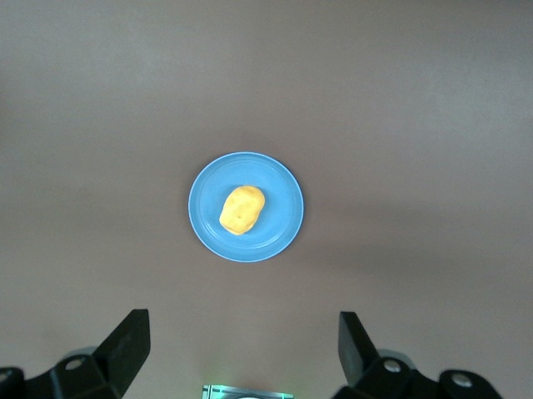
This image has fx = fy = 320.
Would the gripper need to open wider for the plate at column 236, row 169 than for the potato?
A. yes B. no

A

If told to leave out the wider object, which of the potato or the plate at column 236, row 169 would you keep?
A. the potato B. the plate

A

